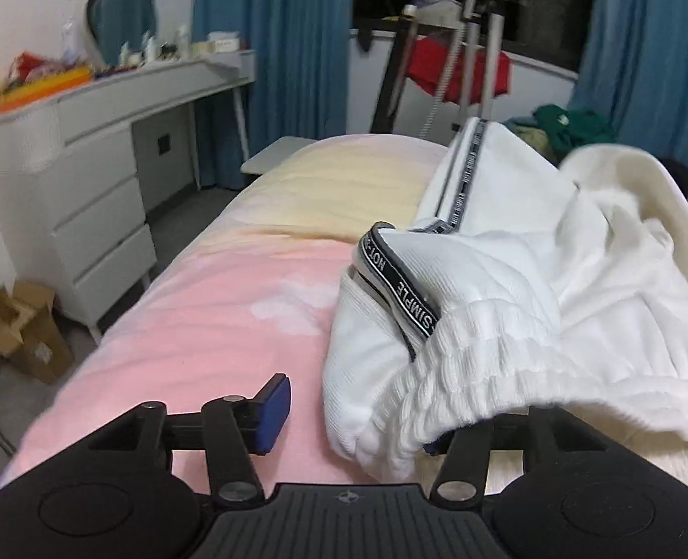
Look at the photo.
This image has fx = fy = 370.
lens-to-point at 648,147 distance: 1.37 metres
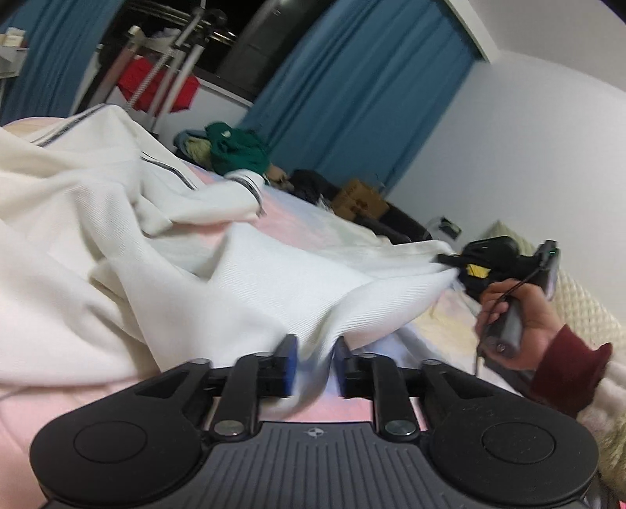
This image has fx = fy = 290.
lens-to-point at 244,491 distance: 0.04 metres
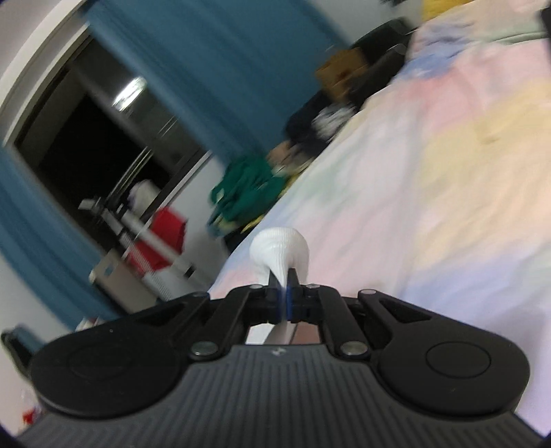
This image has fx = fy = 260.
lens-to-point at 150,102 distance: 1.61 metres
